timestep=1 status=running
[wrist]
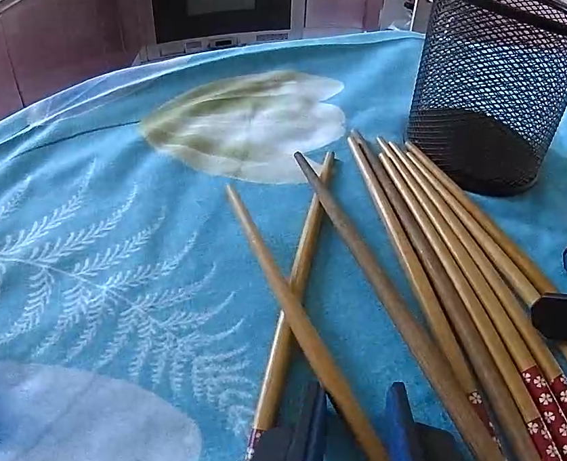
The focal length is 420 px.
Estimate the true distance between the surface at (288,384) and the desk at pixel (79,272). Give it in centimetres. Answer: 10.4 cm
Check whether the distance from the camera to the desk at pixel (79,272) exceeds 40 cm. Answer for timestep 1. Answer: No
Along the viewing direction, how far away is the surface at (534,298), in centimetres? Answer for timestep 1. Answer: 14.1 cm
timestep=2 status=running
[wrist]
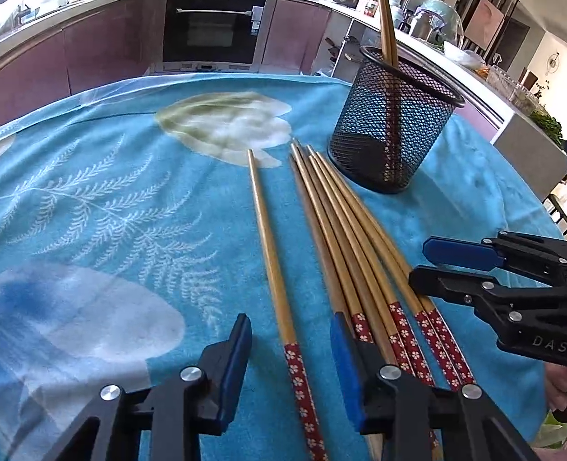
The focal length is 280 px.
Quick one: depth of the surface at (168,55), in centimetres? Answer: 180.6 cm
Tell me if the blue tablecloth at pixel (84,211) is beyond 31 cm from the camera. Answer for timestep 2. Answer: No
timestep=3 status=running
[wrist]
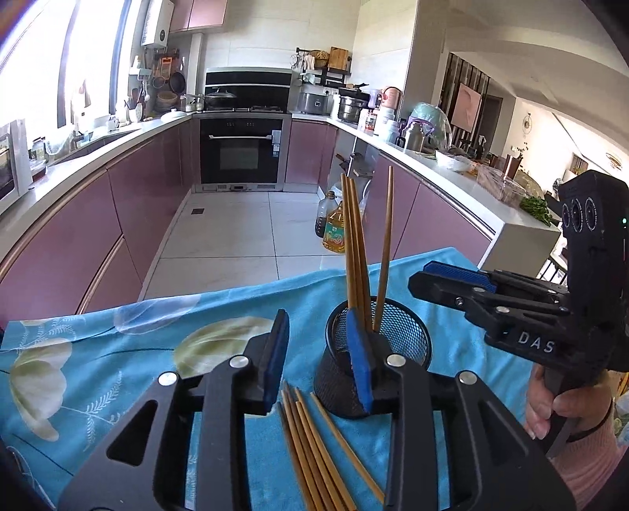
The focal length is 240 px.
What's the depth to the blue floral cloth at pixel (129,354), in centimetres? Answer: 19.7 cm
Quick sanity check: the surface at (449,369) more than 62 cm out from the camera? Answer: No
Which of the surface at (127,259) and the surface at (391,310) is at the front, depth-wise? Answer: The surface at (391,310)
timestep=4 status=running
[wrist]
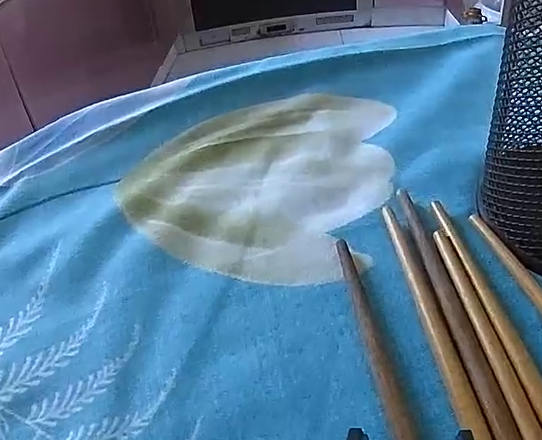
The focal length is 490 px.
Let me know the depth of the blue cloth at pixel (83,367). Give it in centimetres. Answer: 15.6 cm
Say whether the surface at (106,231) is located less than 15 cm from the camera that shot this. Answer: No
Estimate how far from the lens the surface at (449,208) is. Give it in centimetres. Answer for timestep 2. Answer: 23.1 cm
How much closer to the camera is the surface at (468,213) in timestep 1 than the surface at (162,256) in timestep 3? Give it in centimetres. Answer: 118.2 cm
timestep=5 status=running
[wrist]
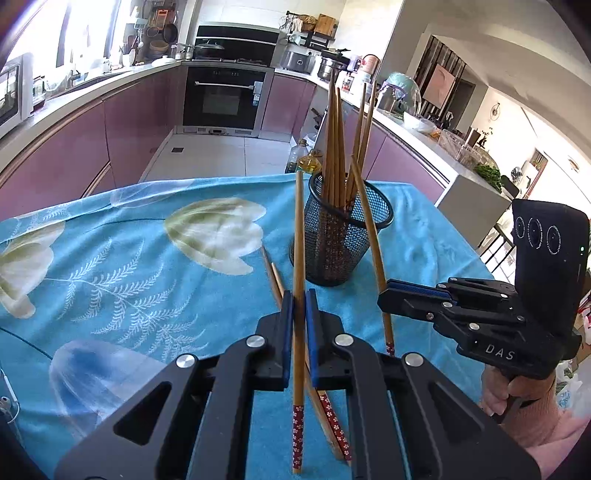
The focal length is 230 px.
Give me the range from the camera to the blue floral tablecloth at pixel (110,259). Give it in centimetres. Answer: 18.7 cm
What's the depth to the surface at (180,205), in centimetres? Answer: 26.9 cm
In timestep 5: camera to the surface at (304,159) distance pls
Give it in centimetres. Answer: 156.6 cm
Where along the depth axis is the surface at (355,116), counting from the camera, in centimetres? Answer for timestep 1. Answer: 24.6 cm
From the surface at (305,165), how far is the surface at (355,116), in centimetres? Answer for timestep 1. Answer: 6.2 cm
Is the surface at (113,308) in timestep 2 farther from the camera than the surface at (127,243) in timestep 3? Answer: No
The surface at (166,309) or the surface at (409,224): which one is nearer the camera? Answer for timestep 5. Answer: The surface at (166,309)
